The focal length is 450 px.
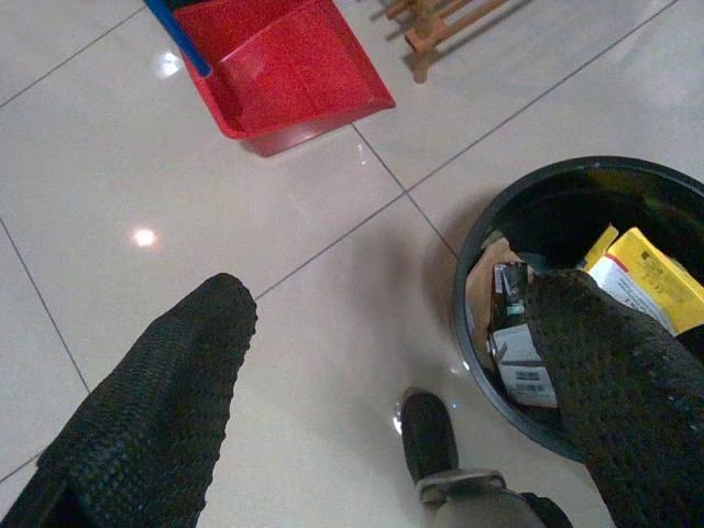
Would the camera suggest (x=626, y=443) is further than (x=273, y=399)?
No

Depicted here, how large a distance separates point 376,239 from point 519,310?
0.236m

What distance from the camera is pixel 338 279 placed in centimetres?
67.1

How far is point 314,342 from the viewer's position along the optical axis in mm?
657

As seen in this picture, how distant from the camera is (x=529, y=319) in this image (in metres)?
0.106

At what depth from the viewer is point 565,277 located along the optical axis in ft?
0.300

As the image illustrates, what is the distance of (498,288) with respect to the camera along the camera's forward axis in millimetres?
545

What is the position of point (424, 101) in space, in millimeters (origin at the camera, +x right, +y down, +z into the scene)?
(108, -255, 705)

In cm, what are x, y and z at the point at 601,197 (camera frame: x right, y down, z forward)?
(25.6, -6.9, 46.4)

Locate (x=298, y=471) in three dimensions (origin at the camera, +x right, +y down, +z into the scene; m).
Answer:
(-0.080, 0.291, 0.625)

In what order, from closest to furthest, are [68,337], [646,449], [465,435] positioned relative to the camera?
[646,449] → [465,435] → [68,337]

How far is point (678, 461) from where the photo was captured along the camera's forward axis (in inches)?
2.42

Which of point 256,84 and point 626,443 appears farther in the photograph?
point 256,84

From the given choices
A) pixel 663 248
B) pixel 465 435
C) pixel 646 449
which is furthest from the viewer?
pixel 465 435

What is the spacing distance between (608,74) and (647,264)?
0.382 meters

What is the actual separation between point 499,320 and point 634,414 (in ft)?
1.649

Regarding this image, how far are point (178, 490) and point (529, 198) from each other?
0.469 meters

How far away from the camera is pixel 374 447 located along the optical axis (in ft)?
2.039

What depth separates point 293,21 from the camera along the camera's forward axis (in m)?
0.746

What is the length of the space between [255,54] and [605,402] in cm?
80.0

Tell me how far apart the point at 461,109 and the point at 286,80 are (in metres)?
0.287

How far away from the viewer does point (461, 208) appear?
2.206 feet

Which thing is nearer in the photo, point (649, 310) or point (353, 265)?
point (649, 310)
